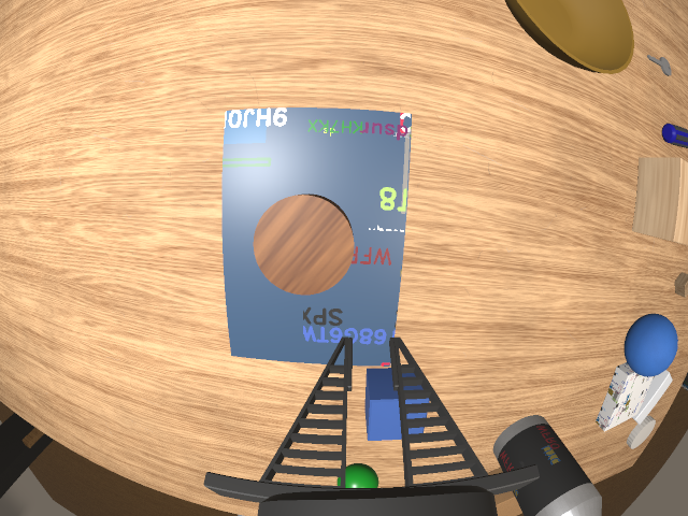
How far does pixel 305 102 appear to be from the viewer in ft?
0.605

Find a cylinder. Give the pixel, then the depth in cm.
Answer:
(304, 244), 17.0 cm

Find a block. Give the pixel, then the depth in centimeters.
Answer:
[662,199], 15.9 centimeters

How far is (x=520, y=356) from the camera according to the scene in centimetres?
22.8

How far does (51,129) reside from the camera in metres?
0.180

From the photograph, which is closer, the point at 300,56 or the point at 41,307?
the point at 300,56

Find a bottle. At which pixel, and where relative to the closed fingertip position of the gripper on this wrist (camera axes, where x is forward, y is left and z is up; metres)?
(555, 467), offset (0.031, -0.169, -0.140)

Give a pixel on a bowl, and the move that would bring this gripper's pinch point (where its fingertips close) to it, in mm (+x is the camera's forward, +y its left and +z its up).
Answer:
[579,31], offset (12, -192, 236)

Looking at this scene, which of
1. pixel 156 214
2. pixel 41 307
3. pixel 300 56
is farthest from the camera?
pixel 41 307

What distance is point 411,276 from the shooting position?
211 mm

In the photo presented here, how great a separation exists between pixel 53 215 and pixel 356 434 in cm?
35.9

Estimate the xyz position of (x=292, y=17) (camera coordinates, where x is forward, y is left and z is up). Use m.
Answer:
(0.169, 0.036, 0.170)

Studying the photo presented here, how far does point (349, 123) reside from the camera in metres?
0.179

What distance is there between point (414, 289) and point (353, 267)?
1.93 inches

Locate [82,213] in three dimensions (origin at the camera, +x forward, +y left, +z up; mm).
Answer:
(200, 232, 40)

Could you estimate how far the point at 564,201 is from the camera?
19.7cm

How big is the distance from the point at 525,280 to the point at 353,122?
174mm

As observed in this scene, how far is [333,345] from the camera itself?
0.701 feet

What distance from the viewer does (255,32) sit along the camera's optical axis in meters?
0.171

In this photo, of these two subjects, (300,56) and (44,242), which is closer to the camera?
(300,56)

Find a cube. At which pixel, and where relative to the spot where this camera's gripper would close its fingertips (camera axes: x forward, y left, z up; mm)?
[387, 405], offset (45, -16, -60)

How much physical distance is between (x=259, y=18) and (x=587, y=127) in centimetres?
27.2

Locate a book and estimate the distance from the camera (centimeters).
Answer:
(337, 171), 18.6 centimeters
